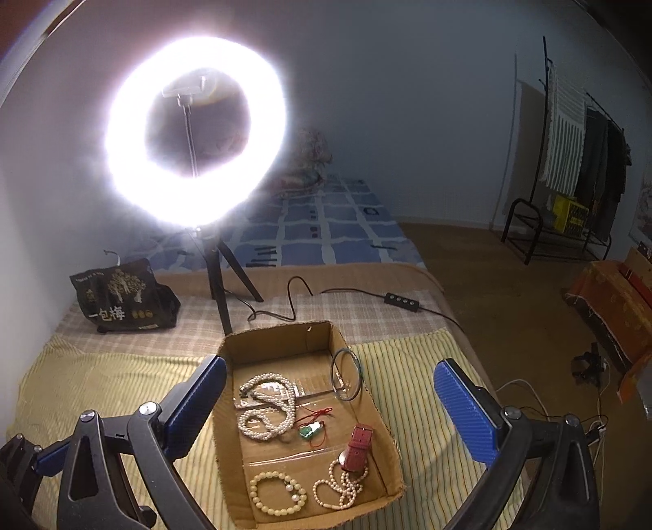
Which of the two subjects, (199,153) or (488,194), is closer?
(199,153)

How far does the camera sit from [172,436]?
0.061 metres

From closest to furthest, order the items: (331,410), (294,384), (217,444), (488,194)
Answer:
(217,444), (331,410), (294,384), (488,194)

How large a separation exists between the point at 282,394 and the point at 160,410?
0.273 metres

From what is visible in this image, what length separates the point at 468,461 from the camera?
23.0 centimetres

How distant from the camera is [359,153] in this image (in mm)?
1439

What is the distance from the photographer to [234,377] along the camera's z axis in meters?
0.336

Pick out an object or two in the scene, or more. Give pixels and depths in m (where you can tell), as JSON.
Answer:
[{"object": "cream bead bracelet", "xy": [277, 491]}, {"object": "metal bangle", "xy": [346, 375]}, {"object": "shallow cardboard box", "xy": [281, 338], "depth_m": 0.360}, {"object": "black tripod", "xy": [222, 294], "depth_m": 0.402}, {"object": "black printed bag", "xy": [118, 298], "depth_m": 0.362}, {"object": "thin pearl strand", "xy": [340, 487]}]

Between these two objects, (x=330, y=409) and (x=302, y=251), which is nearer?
(x=330, y=409)

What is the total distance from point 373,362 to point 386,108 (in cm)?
153.0

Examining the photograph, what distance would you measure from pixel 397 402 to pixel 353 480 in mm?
128

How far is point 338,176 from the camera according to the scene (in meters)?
1.491

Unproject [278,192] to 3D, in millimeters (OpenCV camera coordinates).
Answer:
(-223, -412, 1072)

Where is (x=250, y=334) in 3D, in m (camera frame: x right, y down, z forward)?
(-0.110, 0.072, 0.340)

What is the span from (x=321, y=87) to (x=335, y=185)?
0.655 metres

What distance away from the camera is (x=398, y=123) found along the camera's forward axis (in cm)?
131.7

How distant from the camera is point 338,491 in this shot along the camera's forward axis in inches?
8.17

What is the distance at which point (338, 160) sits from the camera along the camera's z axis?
145.9cm
